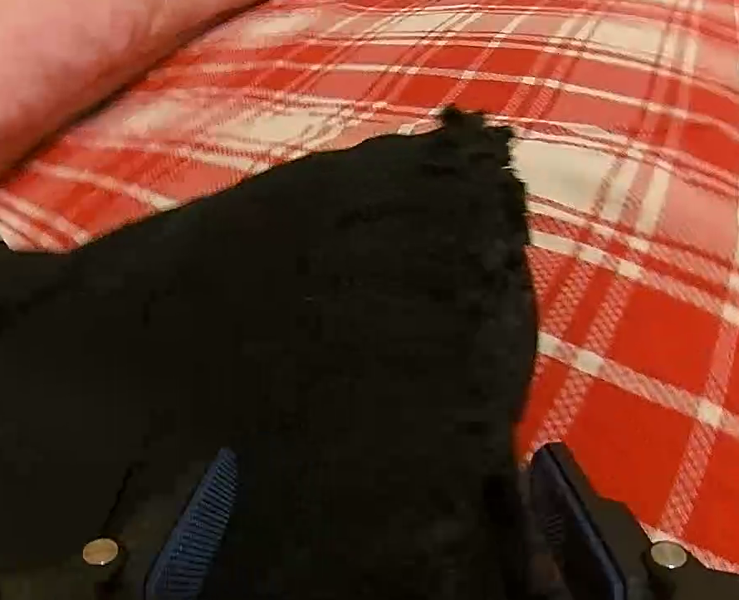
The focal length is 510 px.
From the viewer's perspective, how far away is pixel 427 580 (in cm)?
9.1

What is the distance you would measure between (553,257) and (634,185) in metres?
0.053

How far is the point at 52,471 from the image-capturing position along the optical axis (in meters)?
0.124

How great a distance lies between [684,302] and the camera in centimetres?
13.1

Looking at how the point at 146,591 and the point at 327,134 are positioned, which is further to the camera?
the point at 327,134

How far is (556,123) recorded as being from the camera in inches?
8.22

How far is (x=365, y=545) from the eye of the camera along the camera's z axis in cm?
9.7

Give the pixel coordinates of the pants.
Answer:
[252,343]

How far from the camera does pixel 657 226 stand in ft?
0.505

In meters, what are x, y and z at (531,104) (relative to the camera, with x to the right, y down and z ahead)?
(0.078, -0.095, 0.226)

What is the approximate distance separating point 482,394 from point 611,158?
0.125 meters

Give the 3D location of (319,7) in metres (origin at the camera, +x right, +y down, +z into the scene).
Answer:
(-0.051, -0.293, 0.451)

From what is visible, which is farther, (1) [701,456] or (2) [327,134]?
(2) [327,134]

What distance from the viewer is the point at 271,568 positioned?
0.316 feet

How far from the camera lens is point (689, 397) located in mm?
111

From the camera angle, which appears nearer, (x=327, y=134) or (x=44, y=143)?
(x=327, y=134)

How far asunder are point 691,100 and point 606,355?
17.4cm

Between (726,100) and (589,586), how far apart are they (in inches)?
9.88
